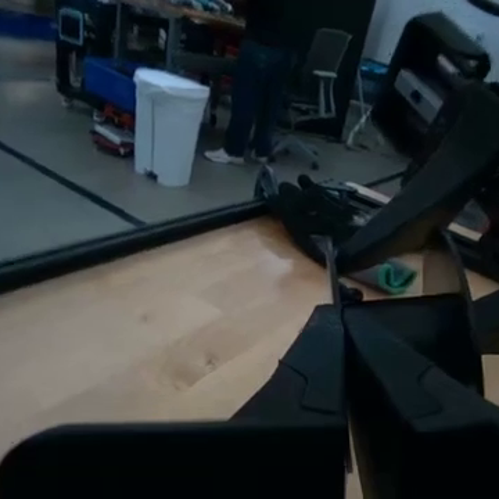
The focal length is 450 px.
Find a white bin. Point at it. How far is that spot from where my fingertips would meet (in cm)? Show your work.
Where the fingertips would meet: pixel (346, 332), depth ≈ 11.0 cm
White bin: pixel (171, 96), depth ≈ 243.6 cm
Ahead = object depth - fingertip depth = 243.6 - 11.0 = 232.6 cm
Right of the fingertips ≈ -73.8 cm
Down from the fingertips ≈ -87.3 cm
Distance = √(ahead² + right² + down²) = √(232.6² + (-73.8)² + (-87.3)²) = 259.2 cm
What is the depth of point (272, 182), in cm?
64.3
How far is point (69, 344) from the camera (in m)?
0.32
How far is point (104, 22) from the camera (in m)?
3.23
